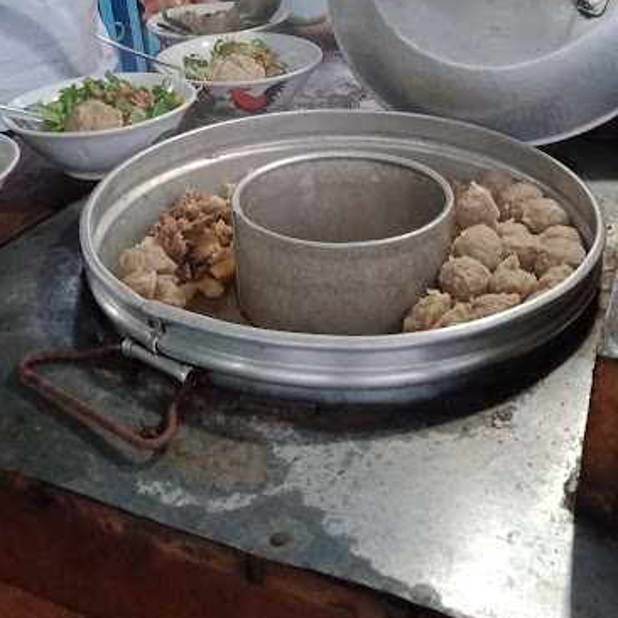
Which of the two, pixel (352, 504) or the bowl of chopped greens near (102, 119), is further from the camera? The bowl of chopped greens near (102, 119).
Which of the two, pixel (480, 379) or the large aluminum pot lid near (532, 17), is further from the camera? The large aluminum pot lid near (532, 17).
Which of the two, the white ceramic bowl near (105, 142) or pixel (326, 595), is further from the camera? The white ceramic bowl near (105, 142).
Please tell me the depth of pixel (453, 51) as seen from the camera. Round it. 37 inches.
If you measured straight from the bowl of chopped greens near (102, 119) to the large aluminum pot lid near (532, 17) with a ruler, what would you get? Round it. 16 inches.
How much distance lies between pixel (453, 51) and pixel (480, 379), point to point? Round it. 15 inches.
